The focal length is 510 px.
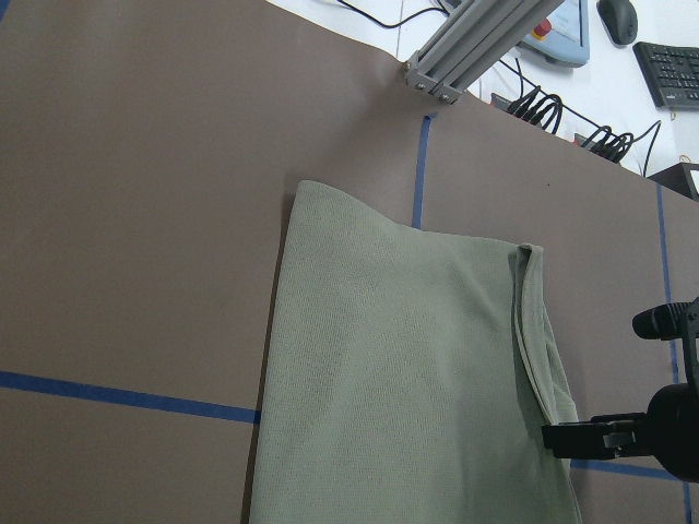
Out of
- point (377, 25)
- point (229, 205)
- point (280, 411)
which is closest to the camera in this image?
point (280, 411)

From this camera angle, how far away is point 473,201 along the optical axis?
0.57 metres

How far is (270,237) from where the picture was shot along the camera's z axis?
1.475 ft

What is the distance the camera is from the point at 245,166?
45.8 cm

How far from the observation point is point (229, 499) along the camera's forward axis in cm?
37.8

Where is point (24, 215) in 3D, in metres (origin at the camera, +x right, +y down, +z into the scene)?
(-0.237, -0.036, 0.370)

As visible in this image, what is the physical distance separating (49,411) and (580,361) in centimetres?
51.7

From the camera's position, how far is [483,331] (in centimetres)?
52.4

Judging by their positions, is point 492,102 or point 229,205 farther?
point 492,102

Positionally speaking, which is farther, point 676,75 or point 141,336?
point 676,75

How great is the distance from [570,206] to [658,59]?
0.60m

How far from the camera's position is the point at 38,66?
1.321 feet

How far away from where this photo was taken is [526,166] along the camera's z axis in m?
0.62

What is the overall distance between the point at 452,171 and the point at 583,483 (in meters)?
0.36

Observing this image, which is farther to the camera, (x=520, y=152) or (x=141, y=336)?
(x=520, y=152)

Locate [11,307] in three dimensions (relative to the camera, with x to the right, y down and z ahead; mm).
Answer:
(-234, 29, 350)

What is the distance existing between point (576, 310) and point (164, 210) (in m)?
0.46

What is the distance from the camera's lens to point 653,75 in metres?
0.98

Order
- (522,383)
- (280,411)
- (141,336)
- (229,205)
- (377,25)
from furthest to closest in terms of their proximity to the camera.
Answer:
1. (377,25)
2. (522,383)
3. (229,205)
4. (280,411)
5. (141,336)

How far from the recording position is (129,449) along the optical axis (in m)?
0.36

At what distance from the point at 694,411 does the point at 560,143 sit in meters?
0.39

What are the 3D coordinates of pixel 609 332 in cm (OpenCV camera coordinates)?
(31.1, 8.1, 60.8)
